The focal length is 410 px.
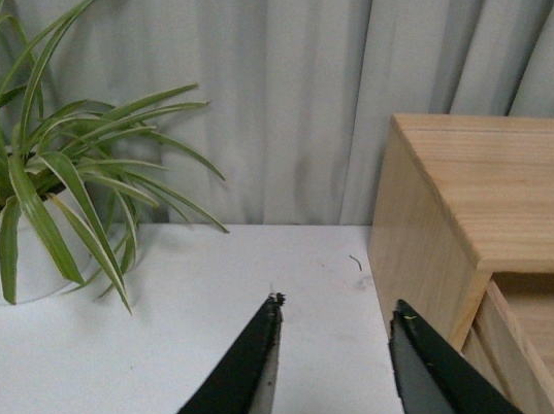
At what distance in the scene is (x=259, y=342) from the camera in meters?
0.08

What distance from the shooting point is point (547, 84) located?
473mm

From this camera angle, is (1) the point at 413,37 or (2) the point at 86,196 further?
(1) the point at 413,37

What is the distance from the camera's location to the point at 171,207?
0.61 m

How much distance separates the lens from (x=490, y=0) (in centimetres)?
43.0

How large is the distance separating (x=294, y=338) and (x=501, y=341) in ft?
0.81

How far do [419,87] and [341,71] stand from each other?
9.5cm

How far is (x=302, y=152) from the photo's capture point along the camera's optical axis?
1.820ft

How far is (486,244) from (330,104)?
1.007ft

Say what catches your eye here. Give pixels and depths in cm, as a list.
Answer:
- potted spider plant (35, 206): 38.4 cm

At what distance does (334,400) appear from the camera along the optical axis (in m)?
0.39

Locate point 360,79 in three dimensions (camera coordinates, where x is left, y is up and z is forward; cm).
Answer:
(-10.0, 15.2, 48.8)

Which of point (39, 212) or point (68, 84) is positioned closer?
point (39, 212)

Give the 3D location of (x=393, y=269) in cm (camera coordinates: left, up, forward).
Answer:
(-12.6, -6.7, 43.8)

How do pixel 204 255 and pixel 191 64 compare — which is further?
pixel 204 255

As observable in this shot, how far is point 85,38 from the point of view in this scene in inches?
18.75

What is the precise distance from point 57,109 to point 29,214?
0.20m

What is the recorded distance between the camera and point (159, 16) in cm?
46.2
